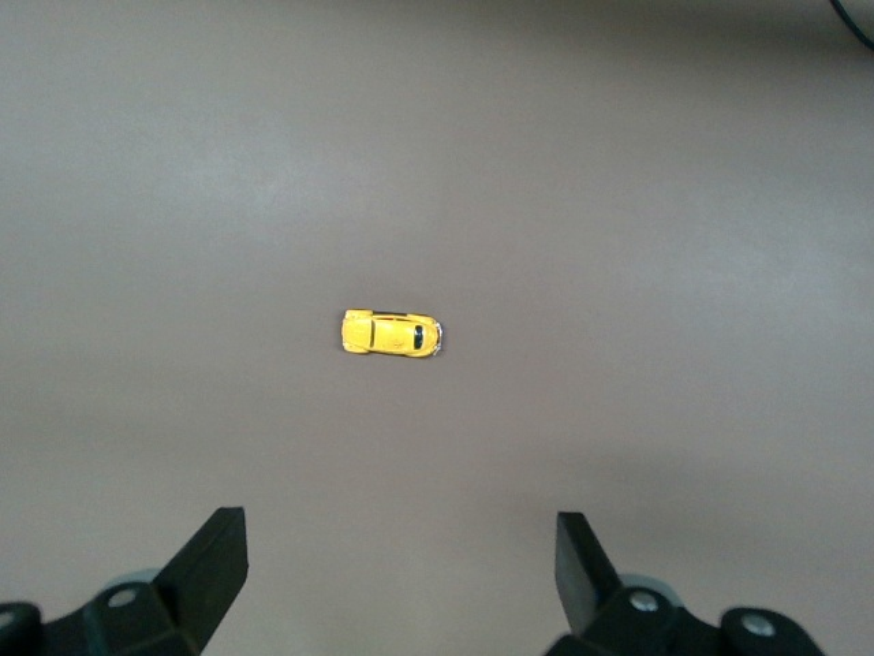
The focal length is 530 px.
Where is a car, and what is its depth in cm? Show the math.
Position in the image: (392, 334)
Opposite edges: (340, 330), (441, 337)
Size in the image = sqrt((441 - 340)^2 + (337 - 330)^2) = 101 px
Actual size: about 10.9 cm
Depth = focal length * actual size / size in the image = 530 * 10.9 / 101 = 57.2 cm
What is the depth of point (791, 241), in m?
0.579
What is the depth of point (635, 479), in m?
0.609
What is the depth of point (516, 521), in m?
0.618
